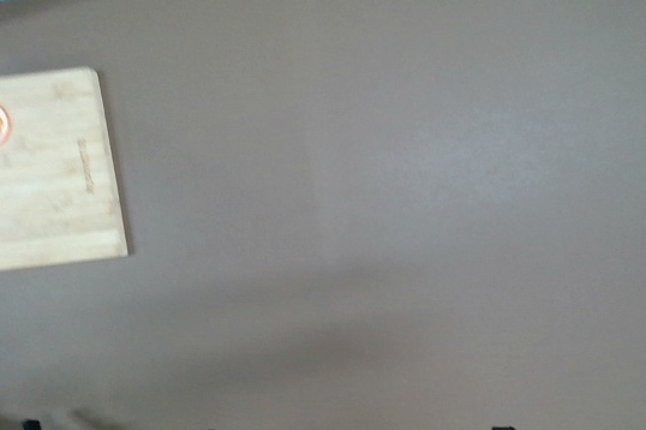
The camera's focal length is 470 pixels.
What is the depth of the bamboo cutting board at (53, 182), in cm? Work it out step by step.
True size ≈ 24.1 cm
Endpoints: (41, 74), (63, 262)
Size in pixels = √((63 − 41)² + (262 − 74)²) = 189 px
Depth = focal length × true size / size in pixels = 470 × 24.1 / 189 = 59.9 cm
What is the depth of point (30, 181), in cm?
59.7
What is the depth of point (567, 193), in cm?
59.3
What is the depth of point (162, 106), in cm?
59.7
